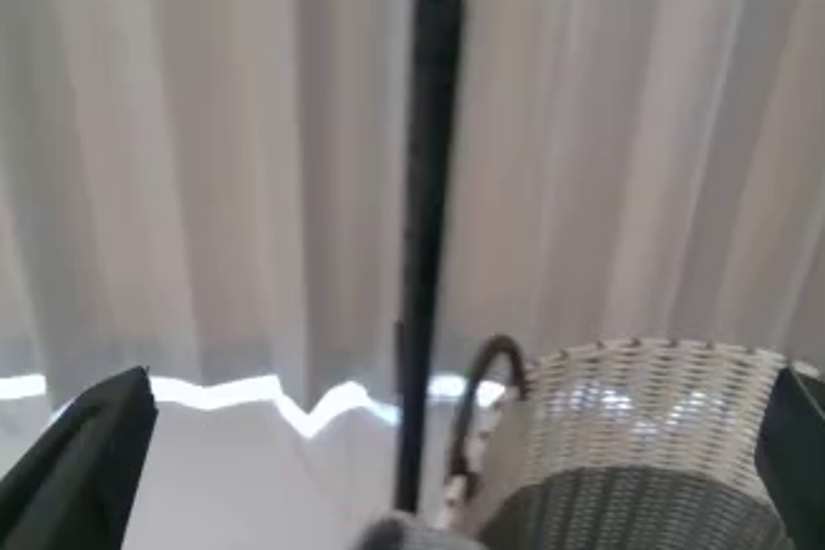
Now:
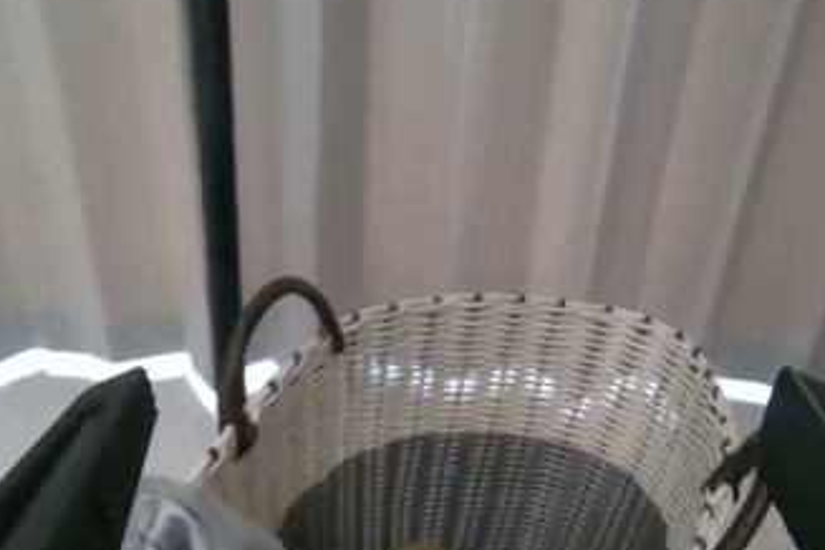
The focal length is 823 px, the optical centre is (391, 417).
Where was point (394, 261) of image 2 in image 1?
[483, 288]
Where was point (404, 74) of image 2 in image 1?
[505, 112]
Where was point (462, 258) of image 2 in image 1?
[549, 285]
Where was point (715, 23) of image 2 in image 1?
[804, 64]
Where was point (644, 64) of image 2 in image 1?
[735, 102]
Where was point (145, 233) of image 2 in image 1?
[243, 262]
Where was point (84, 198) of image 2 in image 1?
[188, 229]
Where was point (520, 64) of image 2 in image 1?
[616, 102]
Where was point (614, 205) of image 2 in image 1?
[698, 234]
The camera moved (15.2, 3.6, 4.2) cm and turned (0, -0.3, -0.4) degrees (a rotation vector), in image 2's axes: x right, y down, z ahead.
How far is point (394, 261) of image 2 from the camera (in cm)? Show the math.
In image 1: (483, 288)
Lens distortion: small
With the camera's turn undone = (483, 288) rotated by (0, 0.3, 0.4) degrees = (488, 289)
Parallax in x = 488 - 394 = 94 px
Pixels from centre = 488 - 391 = 97 px
Depth = (focal length × move right - pixels from centre × move ahead) / parallax = (823 × 15.2 - 97 × 4.2) / 94 = (12509.6 - 407.4) / 94 = 12102.2 / 94 = 128.7 cm
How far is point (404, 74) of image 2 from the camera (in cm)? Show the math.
In image 1: (505, 112)
Lens distortion: small
With the camera's turn undone = (505, 112) rotated by (0, 0.3, 0.4) degrees = (512, 113)
Parallax in x = 512 - 404 = 108 px
Pixels from centre = 512 - 391 = 121 px
Depth = (focal length × move right - pixels from centre × move ahead) / parallax = (823 × 15.2 - 121 × 4.2) / 108 = (12509.6 - 508.2) / 108 = 12001.4 / 108 = 111.1 cm
